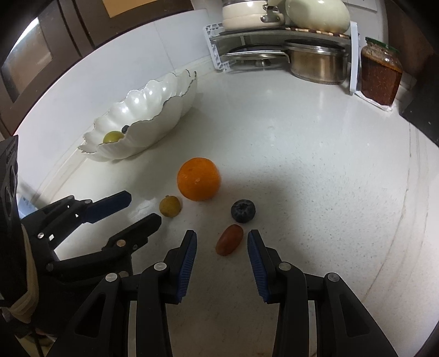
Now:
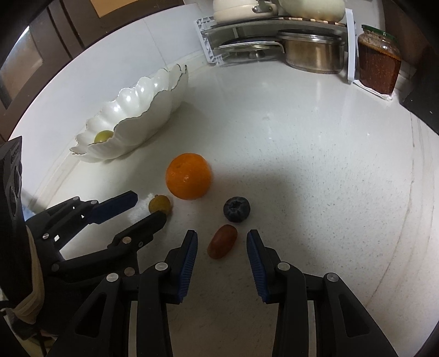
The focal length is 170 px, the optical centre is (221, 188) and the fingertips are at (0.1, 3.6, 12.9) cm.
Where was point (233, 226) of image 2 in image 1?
[239, 226]
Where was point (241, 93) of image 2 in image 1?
[246, 100]
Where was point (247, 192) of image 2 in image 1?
[253, 196]
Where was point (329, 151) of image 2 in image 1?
[329, 160]
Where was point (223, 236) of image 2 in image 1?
[230, 235]
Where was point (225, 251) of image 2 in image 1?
[232, 249]
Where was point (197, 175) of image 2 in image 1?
[208, 179]
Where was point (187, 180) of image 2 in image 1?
[199, 183]
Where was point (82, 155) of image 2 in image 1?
[91, 153]
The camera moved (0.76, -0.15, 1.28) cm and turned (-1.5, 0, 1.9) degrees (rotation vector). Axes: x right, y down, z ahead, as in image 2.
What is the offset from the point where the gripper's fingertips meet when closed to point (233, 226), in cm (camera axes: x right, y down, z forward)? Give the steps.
Same point in image 1: (239, 226)
Lens distortion: small
Without the rotation = (239, 226) rotated by (1.5, 0, -1.9) degrees = (240, 221)
Parallax in x = 240 - 233 = 7 px, too small to triangulate
Estimated depth ≈ 13.2 cm
Right of the camera = (x - centre x) × depth / focal length = (233 - 221) × 13.2 / 170 = 0.9 cm
Down from the camera = (y - centre y) × depth / focal length = (226 - 188) × 13.2 / 170 = 3.0 cm
From the fingertips = (right, down, depth) - fingertips = (0.9, 3.0, 13.2) - (0.1, 3.6, 12.9) = (0.8, -0.6, 0.3) cm
Between the fingers? yes
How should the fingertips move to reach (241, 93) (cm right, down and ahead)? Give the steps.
Same point in image 1: (246, 100)
Lens distortion: too large to triangulate
Estimated depth ≈ 26.9 cm
Right of the camera ≈ 3.4 cm
Down from the camera ≈ -17.1 cm
From the fingertips = (right, down, depth) - fingertips = (3.4, -17.1, 26.9) - (0.1, 3.6, 12.9) = (3.3, -20.7, 14.0) cm
Between the fingers? no
